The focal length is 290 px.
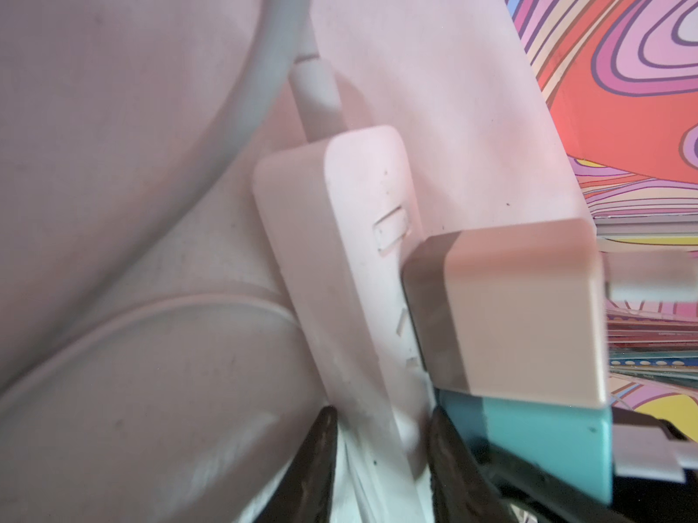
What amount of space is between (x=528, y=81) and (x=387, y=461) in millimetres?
289

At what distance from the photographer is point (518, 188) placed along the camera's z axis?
22.6cm

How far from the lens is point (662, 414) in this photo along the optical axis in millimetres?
475

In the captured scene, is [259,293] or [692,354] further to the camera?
[692,354]

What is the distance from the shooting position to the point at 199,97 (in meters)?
0.073

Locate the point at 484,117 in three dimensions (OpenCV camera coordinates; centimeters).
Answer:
(8.9, -8.8, 18.1)

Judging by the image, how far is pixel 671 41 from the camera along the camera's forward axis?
229 millimetres

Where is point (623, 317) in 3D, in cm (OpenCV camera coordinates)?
(34.9, 6.7, 33.6)

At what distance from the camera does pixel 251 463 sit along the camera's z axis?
86mm

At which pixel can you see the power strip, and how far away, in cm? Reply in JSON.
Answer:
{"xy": [348, 253], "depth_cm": 7.1}

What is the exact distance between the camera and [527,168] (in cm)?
23.9

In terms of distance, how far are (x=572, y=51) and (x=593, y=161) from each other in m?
0.221

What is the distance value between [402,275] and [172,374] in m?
0.061

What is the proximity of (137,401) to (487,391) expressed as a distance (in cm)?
8.8

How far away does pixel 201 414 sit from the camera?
0.077 metres

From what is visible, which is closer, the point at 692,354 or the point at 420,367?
the point at 420,367

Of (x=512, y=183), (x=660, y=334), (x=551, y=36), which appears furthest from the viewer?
(x=660, y=334)

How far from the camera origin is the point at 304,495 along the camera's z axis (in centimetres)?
6.3
